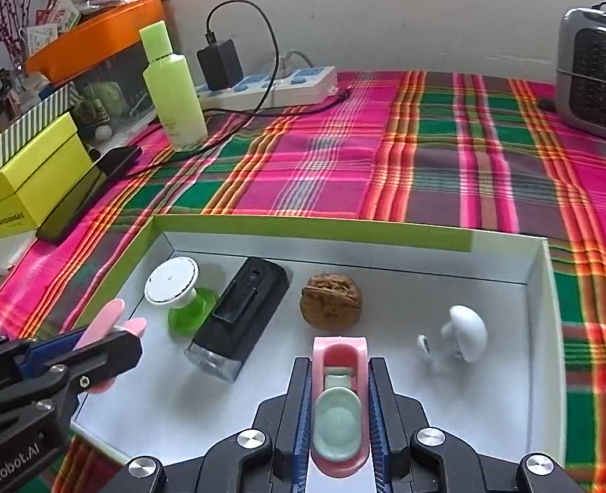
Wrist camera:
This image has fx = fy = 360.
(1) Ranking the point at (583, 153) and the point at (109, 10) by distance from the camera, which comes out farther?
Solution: the point at (109, 10)
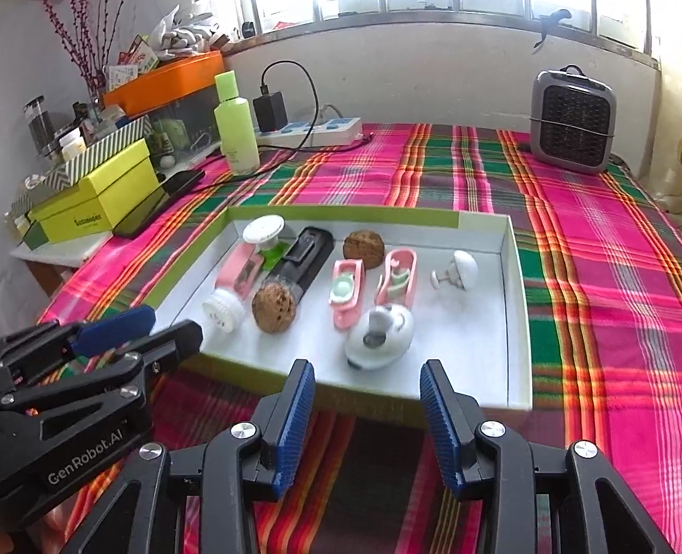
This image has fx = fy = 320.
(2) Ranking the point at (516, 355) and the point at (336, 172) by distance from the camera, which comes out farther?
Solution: the point at (336, 172)
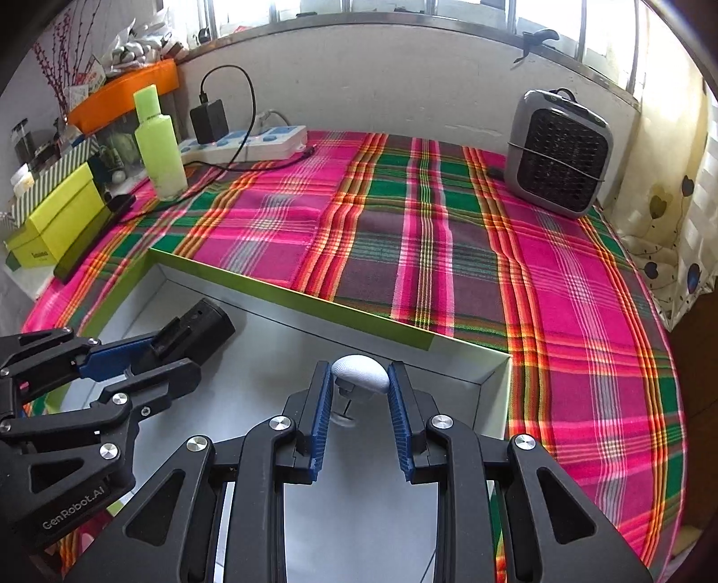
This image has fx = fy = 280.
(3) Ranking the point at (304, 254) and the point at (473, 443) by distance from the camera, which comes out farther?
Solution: the point at (304, 254)
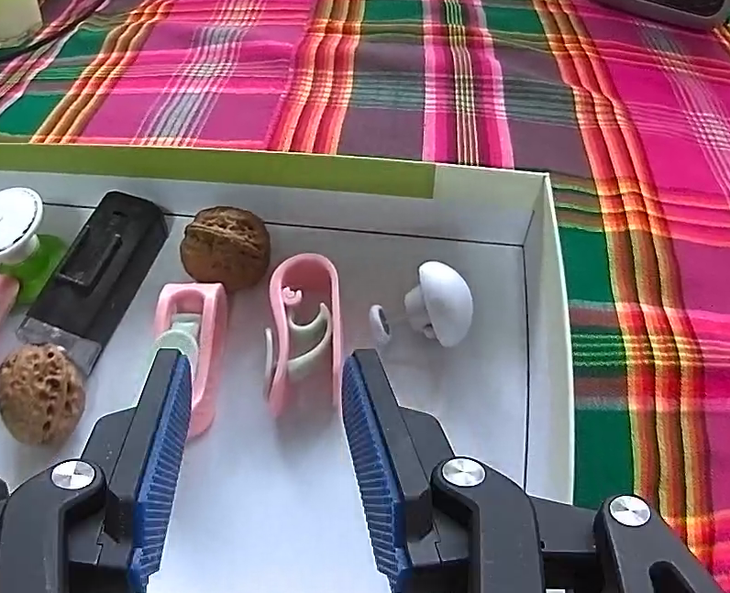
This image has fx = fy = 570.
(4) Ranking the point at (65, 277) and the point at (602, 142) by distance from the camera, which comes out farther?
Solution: the point at (602, 142)
